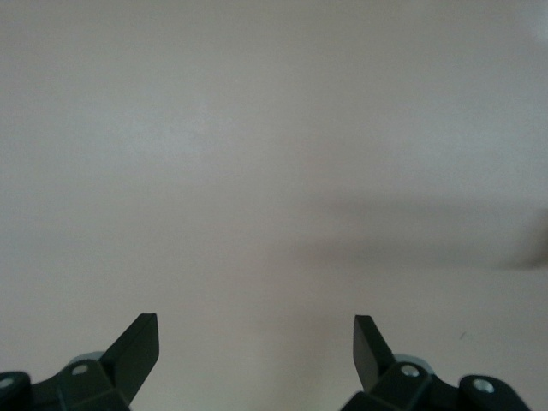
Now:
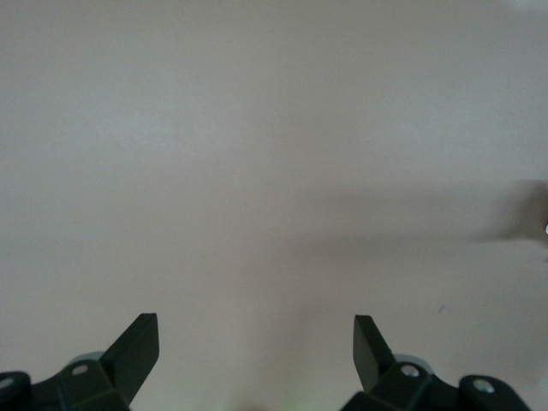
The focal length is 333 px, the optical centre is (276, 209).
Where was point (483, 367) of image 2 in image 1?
hidden
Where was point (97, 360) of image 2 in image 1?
on the gripper
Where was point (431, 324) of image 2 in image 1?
[452, 350]
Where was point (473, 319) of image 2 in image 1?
[496, 348]
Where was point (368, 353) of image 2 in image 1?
on the gripper
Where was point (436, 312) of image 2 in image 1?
[457, 338]
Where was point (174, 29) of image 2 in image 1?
[208, 54]
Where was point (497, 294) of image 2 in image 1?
[521, 324]
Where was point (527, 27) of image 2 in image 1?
out of view
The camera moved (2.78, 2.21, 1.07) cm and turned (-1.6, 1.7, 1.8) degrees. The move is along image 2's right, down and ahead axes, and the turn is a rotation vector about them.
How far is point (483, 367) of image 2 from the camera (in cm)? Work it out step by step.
Match in image 1: hidden, so can't triangulate
Estimated depth ≈ 70.1 cm
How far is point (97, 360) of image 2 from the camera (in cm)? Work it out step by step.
Match in image 1: it moves with the camera, so can't triangulate
Estimated depth ≈ 11.3 cm
